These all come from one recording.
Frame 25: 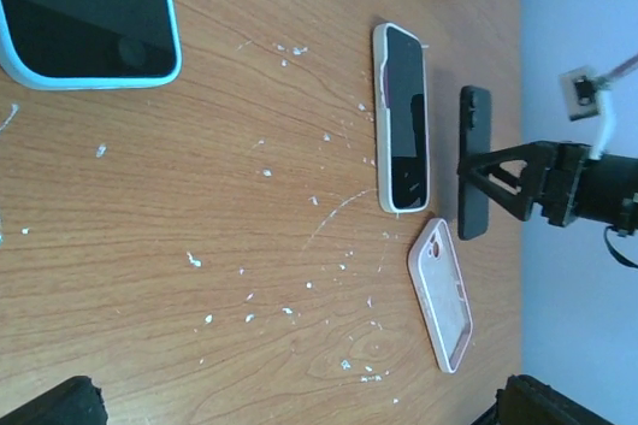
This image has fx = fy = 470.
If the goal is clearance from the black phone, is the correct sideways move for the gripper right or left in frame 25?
left

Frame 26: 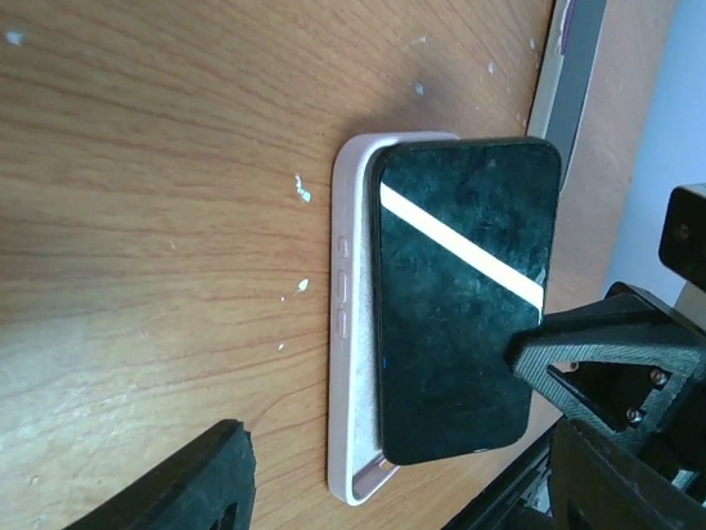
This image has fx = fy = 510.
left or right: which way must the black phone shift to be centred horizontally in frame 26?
left

